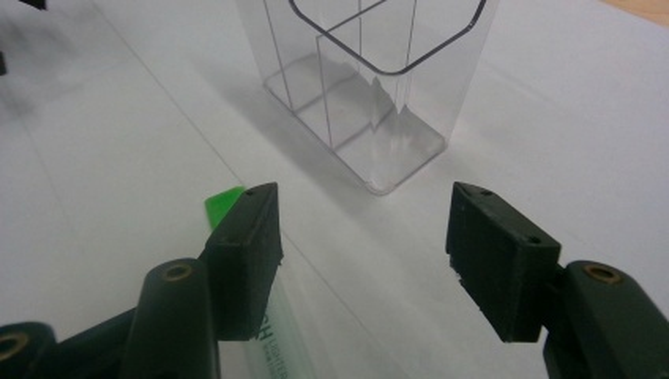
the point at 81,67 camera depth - 27 cm
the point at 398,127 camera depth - 15 cm
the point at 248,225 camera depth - 8 cm
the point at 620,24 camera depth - 25 cm
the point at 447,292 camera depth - 16 cm
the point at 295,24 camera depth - 15 cm
